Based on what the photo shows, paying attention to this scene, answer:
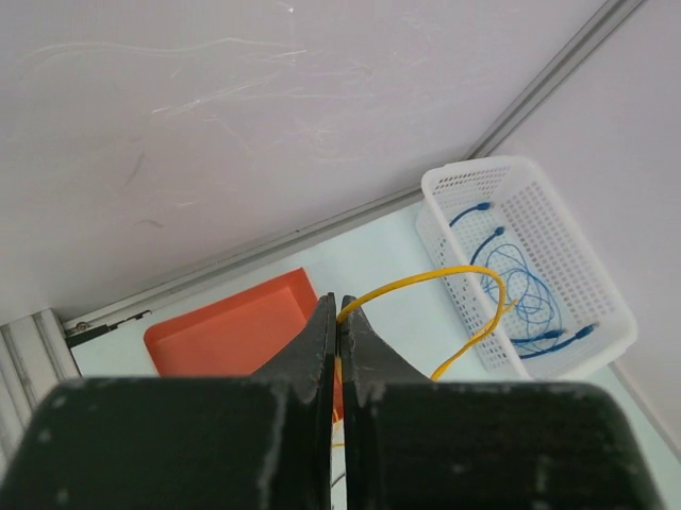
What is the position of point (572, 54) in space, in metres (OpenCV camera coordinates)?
(0.329, -0.293, 0.592)

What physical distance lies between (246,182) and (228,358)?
21.1 cm

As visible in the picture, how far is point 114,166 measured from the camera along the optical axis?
32.1 cm

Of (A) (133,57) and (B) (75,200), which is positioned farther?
(B) (75,200)

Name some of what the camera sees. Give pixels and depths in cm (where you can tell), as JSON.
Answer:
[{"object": "thin yellow cable", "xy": [451, 271]}, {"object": "orange bin", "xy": [228, 334], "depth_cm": 50.9}]

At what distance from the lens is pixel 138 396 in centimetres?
3.4

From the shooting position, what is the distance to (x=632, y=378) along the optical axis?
0.71 meters

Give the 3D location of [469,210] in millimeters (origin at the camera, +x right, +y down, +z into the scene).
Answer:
(221, -83, 730)

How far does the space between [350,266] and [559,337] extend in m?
0.37

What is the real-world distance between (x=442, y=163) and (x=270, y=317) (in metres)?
0.44

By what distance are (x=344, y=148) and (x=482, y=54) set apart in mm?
193

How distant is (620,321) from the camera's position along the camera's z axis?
633mm

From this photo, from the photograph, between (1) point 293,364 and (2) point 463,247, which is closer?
(1) point 293,364

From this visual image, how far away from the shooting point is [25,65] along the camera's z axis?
8.63 inches

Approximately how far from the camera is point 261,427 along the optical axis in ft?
0.11

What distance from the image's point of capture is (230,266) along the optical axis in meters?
0.60

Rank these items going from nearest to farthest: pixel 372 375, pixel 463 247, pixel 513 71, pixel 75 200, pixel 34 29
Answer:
pixel 372 375, pixel 34 29, pixel 75 200, pixel 513 71, pixel 463 247

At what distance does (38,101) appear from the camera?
0.792 ft
